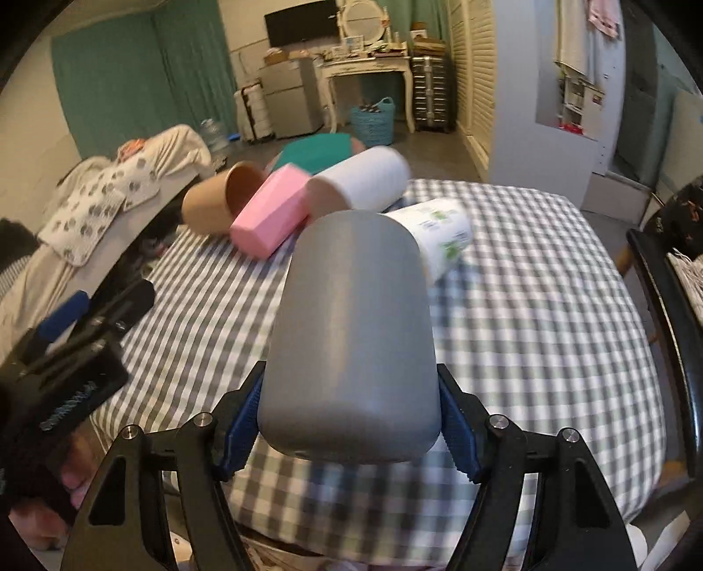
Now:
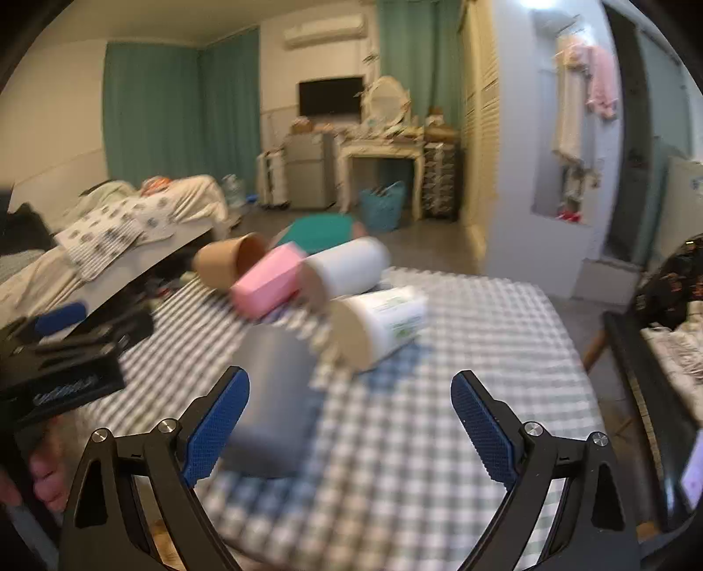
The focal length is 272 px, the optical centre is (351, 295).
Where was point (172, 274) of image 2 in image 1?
[165, 230]
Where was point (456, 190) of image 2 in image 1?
[449, 102]
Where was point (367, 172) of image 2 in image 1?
[352, 91]
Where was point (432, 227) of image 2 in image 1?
[428, 139]
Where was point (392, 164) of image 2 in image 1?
[378, 80]
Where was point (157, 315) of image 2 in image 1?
[153, 280]
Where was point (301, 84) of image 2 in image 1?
[268, 17]
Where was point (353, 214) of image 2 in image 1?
[346, 132]
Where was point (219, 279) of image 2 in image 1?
[212, 222]
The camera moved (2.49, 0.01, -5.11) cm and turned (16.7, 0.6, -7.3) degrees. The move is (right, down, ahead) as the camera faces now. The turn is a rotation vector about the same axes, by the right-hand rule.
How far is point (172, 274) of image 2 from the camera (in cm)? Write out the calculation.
Same point in image 1: (165, 230)
Lens distortion: too large to triangulate
Depth: about 146.0 cm
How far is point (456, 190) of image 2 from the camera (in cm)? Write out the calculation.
Same point in image 1: (449, 102)
Lens distortion: too large to triangulate
Depth: about 218.5 cm
